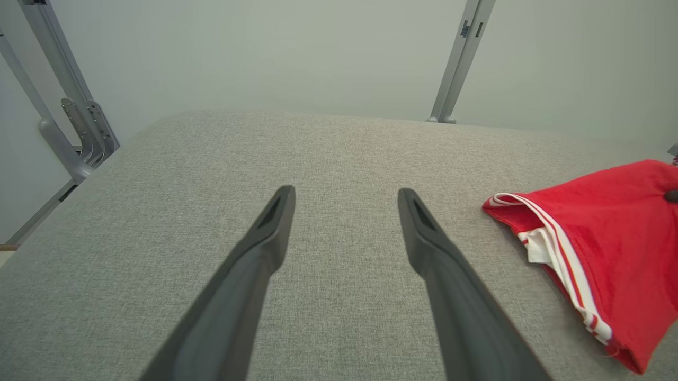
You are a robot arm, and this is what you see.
pixel (353, 263) depth (from camera): 228mm.
distance from camera to pixel (381, 168): 327mm.
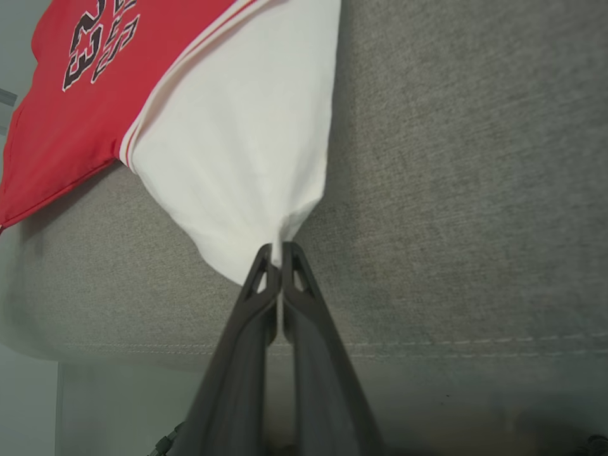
pixel (234, 66) depth (from camera): 142mm.
distance from camera to pixel (394, 73): 116mm.
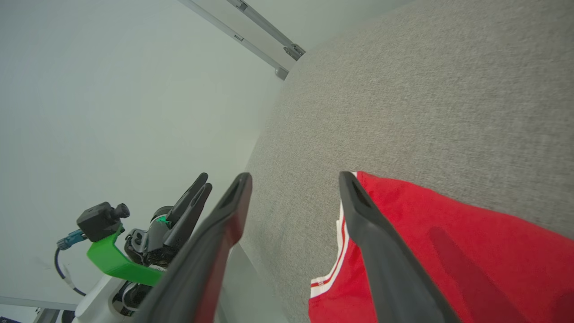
pixel (124, 302) depth (from camera): 280mm.
distance from camera to pixel (282, 54): 814mm.
